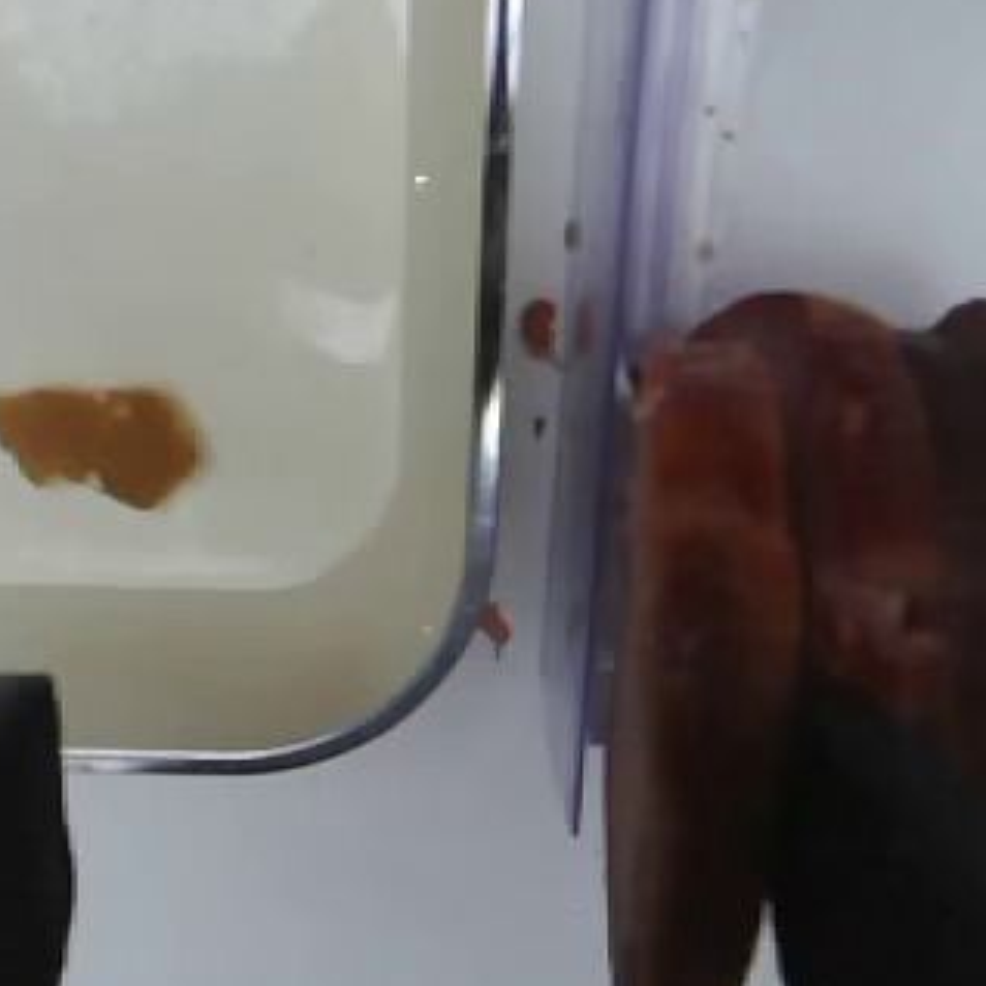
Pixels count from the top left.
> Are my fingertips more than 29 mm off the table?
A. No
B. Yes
B.
